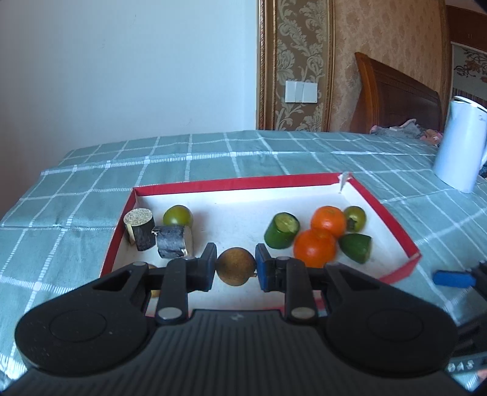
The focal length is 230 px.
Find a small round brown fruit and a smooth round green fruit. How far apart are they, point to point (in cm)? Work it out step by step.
Small round brown fruit: at (236, 264), depth ≈ 12.9 cm
Smooth round green fruit: at (178, 215), depth ≈ 23.2 cm
Offset in the image plane ≈ 6.4 cm
Depth offset = 23.2 - 12.9 = 10.3 cm
Total distance = √(offset in the image plane² + depth offset²) = √(6.4² + 10.3²) = 12.1 cm
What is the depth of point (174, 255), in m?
0.203
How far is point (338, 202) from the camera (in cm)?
31.1
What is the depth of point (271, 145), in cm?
51.3
